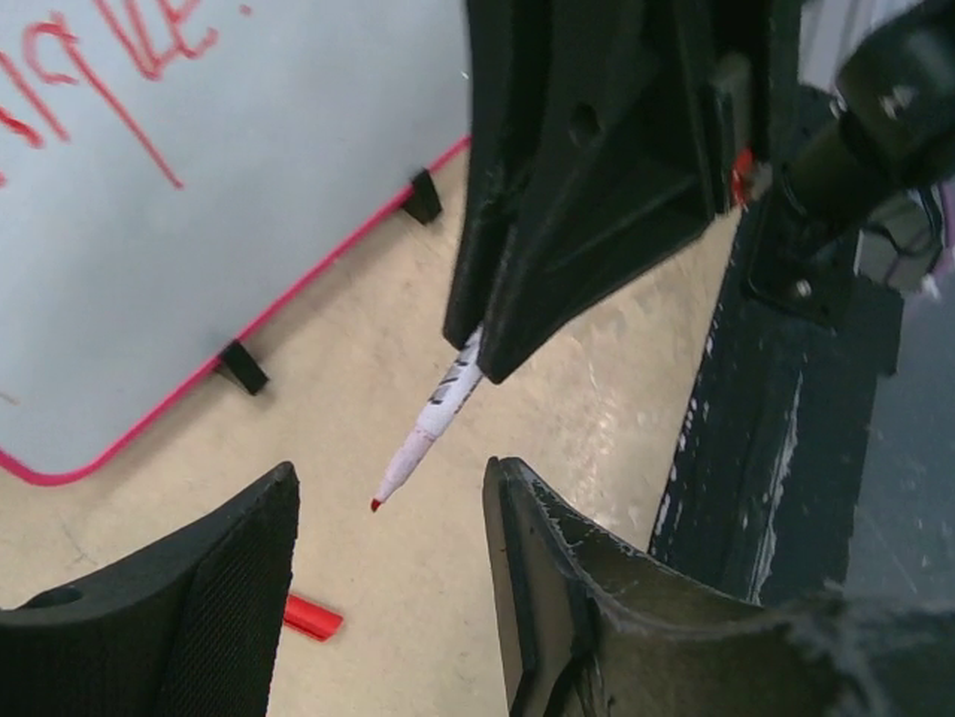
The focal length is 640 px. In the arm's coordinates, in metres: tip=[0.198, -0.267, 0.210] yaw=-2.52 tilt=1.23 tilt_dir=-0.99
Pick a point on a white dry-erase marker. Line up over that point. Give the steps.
White dry-erase marker: at (460, 381)
Going straight down, the gripper lands at: (372, 555)
Error right in the picture ≈ 0.019 m
Error up in the picture ≈ 0.035 m
Picture right, in the arm's axes = (cos(yaw), sin(yaw)) = (cos(-2.52), sin(-2.52)) = (-0.813, -0.582)
Picture up, in the arm's axes = (-sin(yaw), cos(yaw)) = (0.582, -0.813)
Move = error right · picture right + error up · picture up = 0.019 · (-0.813, -0.582) + 0.035 · (0.582, -0.813) = (0.005, -0.040) m
New position = tip + move = (0.198, -0.267) + (0.005, -0.040) = (0.203, -0.307) m
Length of the move = √(0.005² + (-0.040)²) = 0.040 m
Lined up to begin with (within 0.02 m)? 0.040 ≥ 0.02, so no
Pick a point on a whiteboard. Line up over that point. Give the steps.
Whiteboard: at (90, 165)
Going straight down, the gripper lands at: (372, 555)
Error right in the picture ≈ -0.118 m
Error up in the picture ≈ 0.127 m
Picture right, in the arm's axes = (cos(yaw), sin(yaw)) = (cos(-2.52), sin(-2.52)) = (-0.813, -0.582)
Picture up, in the arm's axes = (-sin(yaw), cos(yaw)) = (0.582, -0.813)
Move = error right · picture right + error up · picture up = -0.118 · (-0.813, -0.582) + 0.127 · (0.582, -0.813) = (0.170, -0.035) m
New position = tip + move = (0.198, -0.267) + (0.170, -0.035) = (0.368, -0.302) m
Length of the move = √(0.170² + (-0.035)²) = 0.174 m
Lined up to begin with (within 0.02 m)? 0.174 ≥ 0.02, so no
